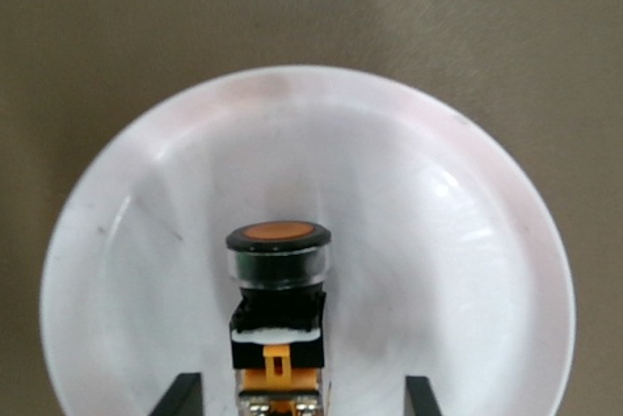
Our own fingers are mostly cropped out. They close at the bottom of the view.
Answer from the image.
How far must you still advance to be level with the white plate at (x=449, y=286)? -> 26 mm
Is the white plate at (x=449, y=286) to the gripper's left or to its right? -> right
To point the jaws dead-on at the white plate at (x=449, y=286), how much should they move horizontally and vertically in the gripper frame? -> right by 51 mm, up by 31 mm
